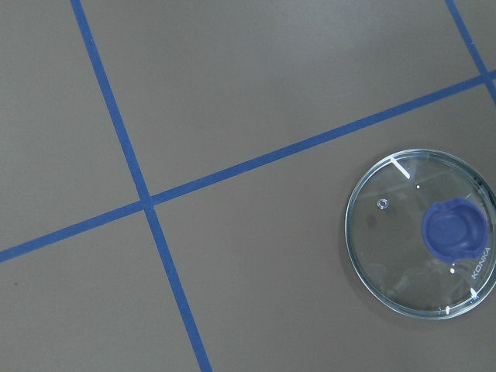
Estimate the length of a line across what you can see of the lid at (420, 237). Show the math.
Physical span ≈ 17.3 cm
Edges: (420, 149), (420, 317)
Span in pixels = 317 − 149 = 168 px
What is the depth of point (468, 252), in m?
0.321
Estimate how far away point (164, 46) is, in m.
0.382
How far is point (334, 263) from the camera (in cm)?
36.5
